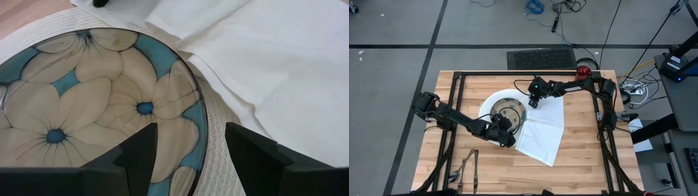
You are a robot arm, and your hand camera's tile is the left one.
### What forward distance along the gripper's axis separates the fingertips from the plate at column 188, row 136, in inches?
1.0 inches.

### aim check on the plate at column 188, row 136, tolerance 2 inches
Yes.

